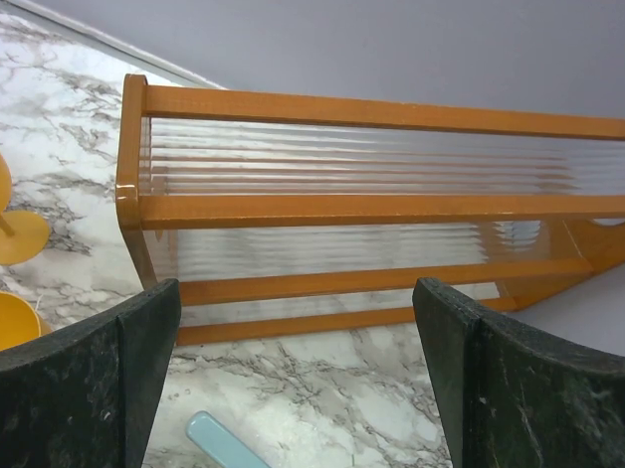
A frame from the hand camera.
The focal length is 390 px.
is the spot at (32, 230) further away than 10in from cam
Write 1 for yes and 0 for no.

1

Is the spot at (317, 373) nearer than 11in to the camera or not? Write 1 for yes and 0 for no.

0

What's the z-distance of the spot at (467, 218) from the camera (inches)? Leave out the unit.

10.5

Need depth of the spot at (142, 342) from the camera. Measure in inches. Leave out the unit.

4.5

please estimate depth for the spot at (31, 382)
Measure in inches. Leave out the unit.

2.7

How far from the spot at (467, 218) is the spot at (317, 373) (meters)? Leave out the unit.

0.297

